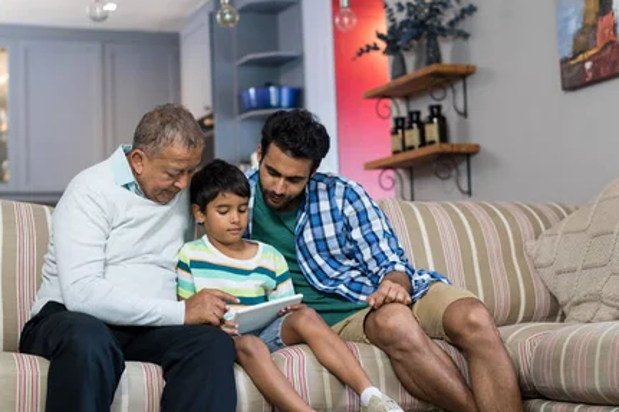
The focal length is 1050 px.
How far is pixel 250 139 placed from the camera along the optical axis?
24.4 feet

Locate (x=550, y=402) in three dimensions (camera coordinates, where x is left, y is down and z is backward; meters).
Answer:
(-0.62, 0.50, -2.69)

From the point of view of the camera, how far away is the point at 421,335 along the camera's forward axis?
2554mm

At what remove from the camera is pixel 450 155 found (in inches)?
209

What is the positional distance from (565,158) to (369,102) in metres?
2.84

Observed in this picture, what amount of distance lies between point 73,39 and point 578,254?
5.93m

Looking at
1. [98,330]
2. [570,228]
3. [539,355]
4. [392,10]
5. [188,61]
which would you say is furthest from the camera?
[188,61]

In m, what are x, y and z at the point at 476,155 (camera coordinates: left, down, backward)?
(-0.82, -0.25, -5.15)

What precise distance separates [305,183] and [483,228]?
0.90 metres

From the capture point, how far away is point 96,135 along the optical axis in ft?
27.1

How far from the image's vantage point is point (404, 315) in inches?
101

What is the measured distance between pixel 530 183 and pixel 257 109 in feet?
9.24

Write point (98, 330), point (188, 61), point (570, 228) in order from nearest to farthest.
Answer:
point (98, 330), point (570, 228), point (188, 61)

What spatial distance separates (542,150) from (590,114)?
39cm

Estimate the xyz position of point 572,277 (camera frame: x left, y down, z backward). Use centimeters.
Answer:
(-80, 22, -320)

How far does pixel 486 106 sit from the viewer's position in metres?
5.02

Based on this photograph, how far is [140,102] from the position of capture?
8458mm

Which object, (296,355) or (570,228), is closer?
(296,355)

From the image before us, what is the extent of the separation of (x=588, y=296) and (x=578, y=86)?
4.82ft

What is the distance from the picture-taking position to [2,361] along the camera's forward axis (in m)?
2.26

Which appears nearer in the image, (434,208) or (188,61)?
(434,208)

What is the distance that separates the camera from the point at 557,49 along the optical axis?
449cm
